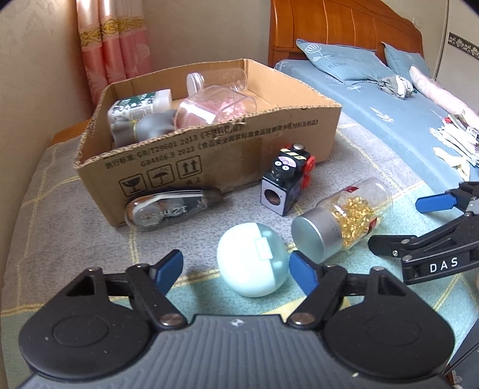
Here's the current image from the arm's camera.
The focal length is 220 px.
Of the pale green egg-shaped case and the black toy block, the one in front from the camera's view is the pale green egg-shaped case.
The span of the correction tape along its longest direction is 8.5 cm.
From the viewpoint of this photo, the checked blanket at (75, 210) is 19.4 cm away.
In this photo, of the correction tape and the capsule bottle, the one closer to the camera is the capsule bottle.
